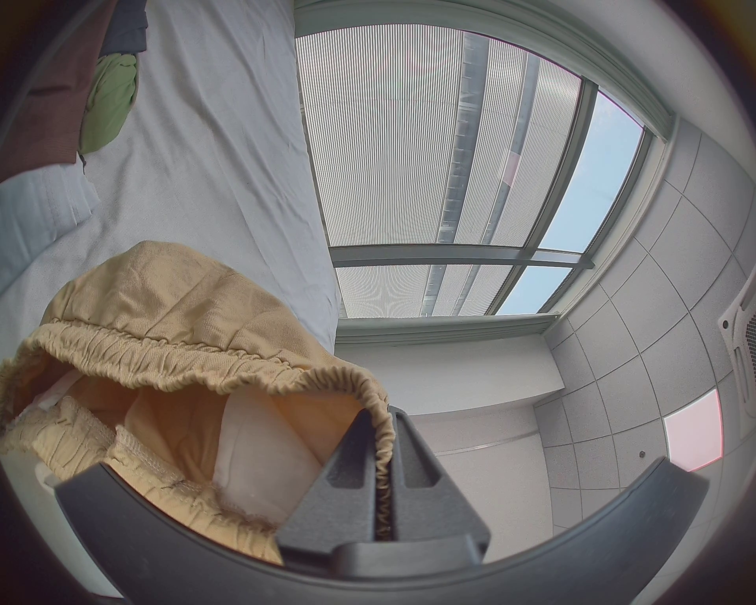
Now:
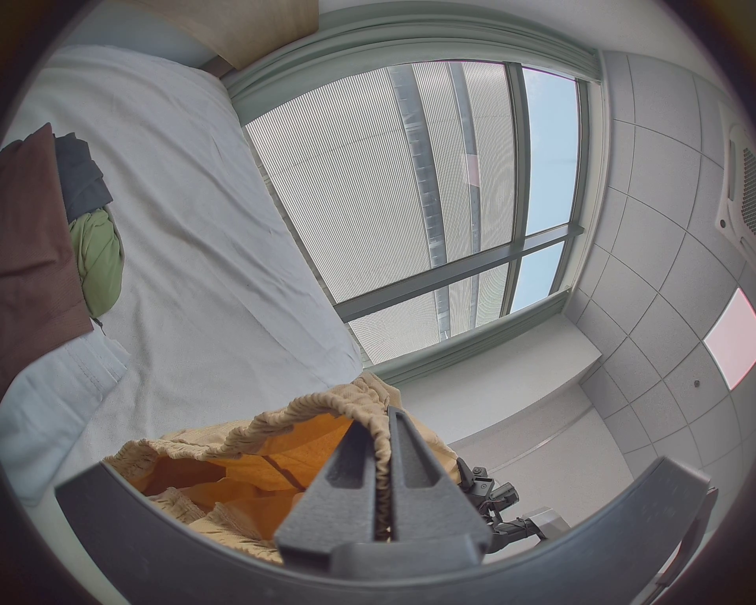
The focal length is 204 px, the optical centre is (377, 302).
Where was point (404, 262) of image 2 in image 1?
[411, 227]
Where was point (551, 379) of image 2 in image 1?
[510, 391]
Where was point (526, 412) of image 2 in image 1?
[476, 412]
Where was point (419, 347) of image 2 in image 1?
[397, 316]
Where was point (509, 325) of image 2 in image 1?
[489, 326]
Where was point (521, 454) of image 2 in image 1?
[458, 450]
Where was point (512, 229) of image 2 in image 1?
[527, 237]
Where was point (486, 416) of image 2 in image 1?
[439, 402]
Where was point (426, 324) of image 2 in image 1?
[411, 297]
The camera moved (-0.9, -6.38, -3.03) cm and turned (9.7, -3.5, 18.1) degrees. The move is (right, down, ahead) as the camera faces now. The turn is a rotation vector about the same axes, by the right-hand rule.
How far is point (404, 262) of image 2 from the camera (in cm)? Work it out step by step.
In image 1: (411, 227)
Lens distortion: small
With the camera's turn undone = (411, 227) rotated by (-9.7, 3.5, -18.1) degrees = (403, 255)
Parallax in y = 255 − 262 = -7 px, too small to triangulate
Estimated depth ≈ 149.5 cm
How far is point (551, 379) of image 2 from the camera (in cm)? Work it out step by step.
In image 1: (510, 391)
Lens distortion: too large to triangulate
Estimated depth ≈ 172.8 cm
